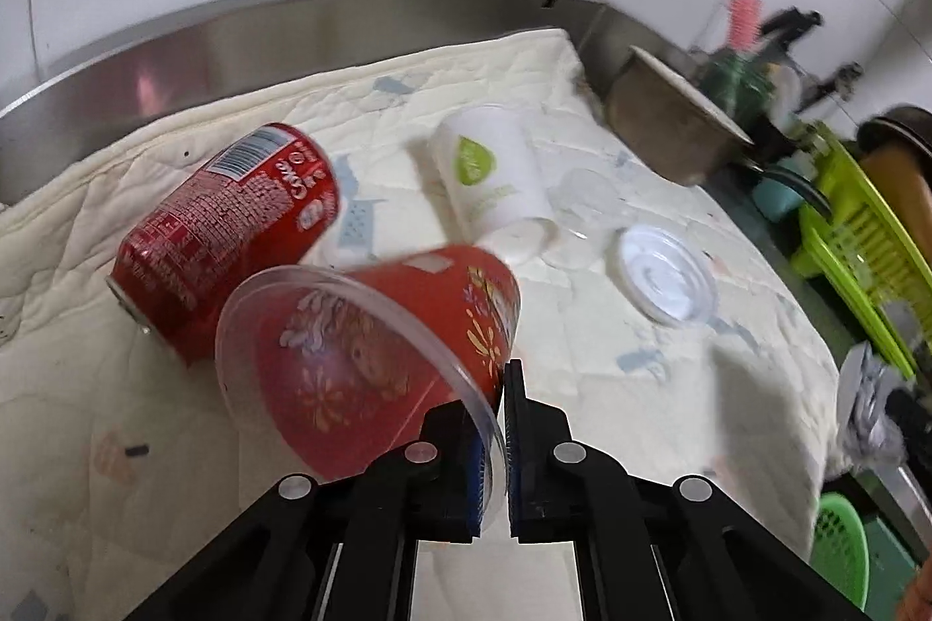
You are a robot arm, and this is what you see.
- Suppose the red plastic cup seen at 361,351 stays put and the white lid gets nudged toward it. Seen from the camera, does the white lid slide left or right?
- Left.
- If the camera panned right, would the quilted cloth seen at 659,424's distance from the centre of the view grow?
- No.
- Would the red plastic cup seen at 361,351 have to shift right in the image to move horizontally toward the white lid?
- Yes.
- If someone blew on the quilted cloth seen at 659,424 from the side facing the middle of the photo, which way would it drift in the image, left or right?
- Right.
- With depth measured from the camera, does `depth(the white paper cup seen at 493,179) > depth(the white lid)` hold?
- No.
